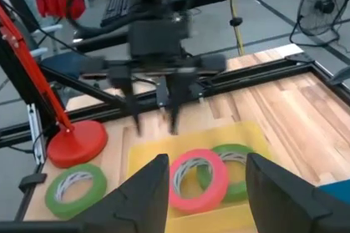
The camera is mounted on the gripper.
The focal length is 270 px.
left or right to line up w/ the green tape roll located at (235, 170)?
right
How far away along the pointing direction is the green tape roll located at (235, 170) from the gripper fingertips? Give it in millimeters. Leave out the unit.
359
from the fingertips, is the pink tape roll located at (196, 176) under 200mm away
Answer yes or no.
No.
